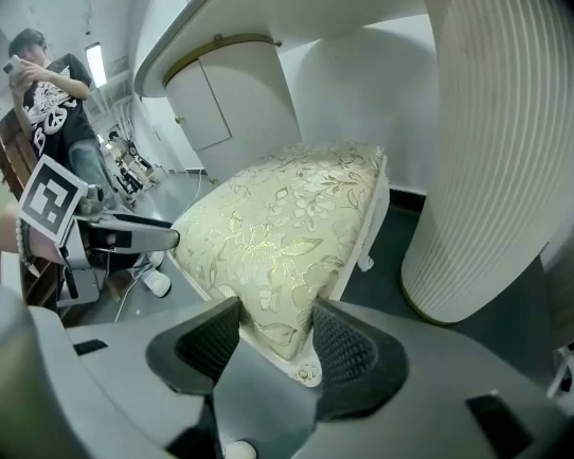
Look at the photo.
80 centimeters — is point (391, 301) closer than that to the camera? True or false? True
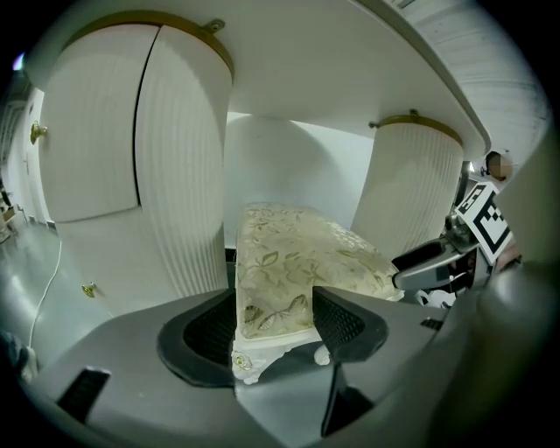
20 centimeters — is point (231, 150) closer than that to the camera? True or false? False
